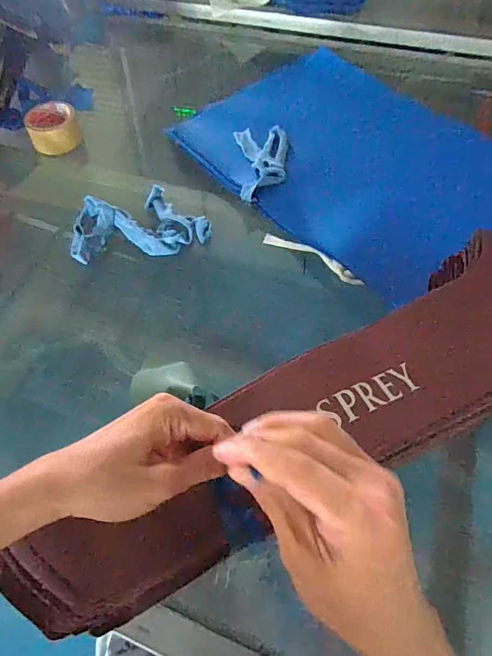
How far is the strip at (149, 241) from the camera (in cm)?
65.0
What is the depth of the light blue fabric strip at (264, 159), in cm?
68.9
